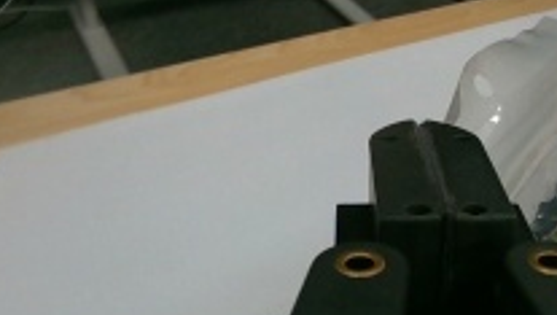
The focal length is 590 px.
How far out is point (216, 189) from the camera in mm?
375

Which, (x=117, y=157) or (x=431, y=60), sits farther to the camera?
(x=431, y=60)

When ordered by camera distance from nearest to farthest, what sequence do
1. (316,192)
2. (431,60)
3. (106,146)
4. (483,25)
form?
(316,192)
(106,146)
(431,60)
(483,25)

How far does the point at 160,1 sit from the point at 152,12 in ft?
0.233

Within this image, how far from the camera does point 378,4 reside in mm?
2003

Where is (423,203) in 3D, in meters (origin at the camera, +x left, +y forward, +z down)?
(-0.022, 0.088, 0.007)

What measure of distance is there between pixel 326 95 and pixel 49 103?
0.203 m

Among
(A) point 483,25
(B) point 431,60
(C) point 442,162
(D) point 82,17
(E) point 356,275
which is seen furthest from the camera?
(D) point 82,17

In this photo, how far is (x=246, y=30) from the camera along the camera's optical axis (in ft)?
6.109

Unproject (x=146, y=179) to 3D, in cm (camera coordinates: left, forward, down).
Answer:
(7.9, 38.2, 1.4)

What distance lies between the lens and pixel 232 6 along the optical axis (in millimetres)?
1973

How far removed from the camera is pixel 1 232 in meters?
0.346

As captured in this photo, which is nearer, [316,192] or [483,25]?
[316,192]

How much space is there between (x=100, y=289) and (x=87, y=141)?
124 millimetres

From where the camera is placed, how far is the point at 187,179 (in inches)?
15.07

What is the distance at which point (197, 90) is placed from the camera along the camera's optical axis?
1.566 feet

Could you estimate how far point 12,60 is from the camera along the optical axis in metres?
1.696

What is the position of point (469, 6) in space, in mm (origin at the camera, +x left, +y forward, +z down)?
(-203, 607, -161)

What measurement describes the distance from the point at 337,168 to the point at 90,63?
4.719 feet

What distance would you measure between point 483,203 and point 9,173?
353 mm

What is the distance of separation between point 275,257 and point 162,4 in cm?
175.6

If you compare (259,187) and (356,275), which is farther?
(259,187)

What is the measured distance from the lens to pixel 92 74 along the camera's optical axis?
1.662 m
